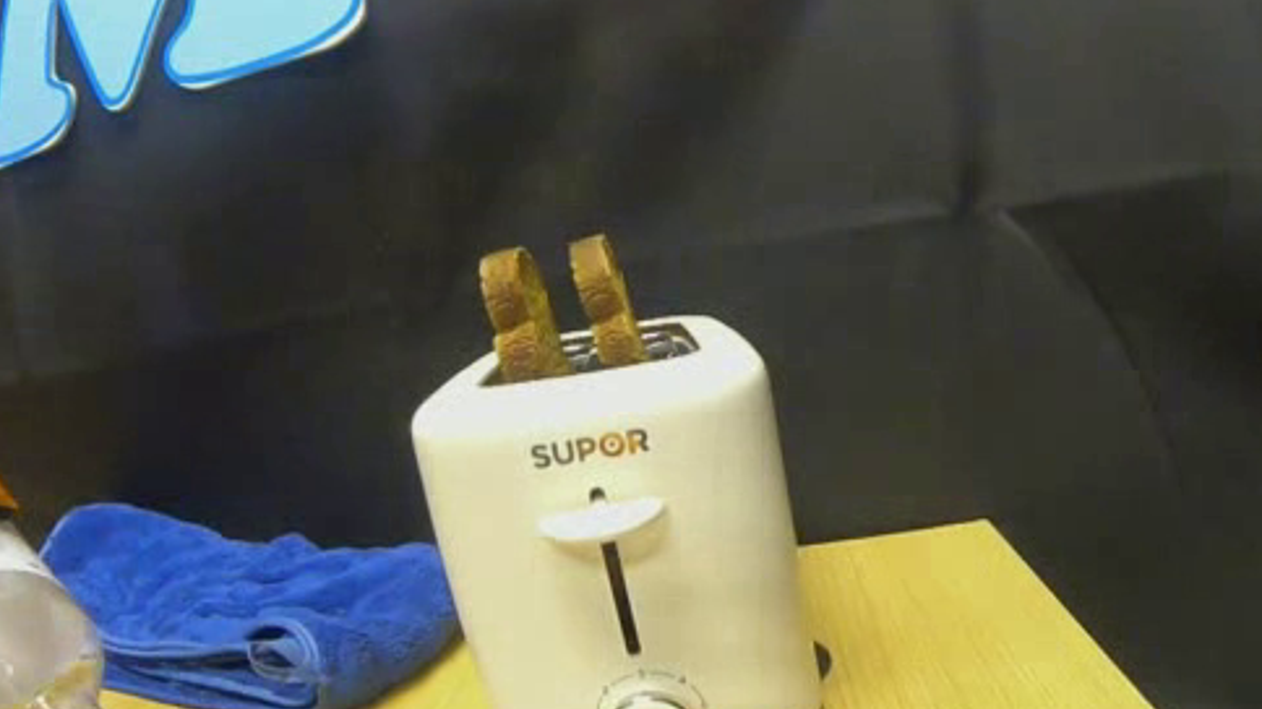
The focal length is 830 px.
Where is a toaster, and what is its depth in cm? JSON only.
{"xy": [601, 470], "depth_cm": 23.9}
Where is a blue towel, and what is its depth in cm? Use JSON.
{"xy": [275, 632], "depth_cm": 32.5}
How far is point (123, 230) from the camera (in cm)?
42.5
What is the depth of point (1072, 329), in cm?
44.8
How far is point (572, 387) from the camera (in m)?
0.254
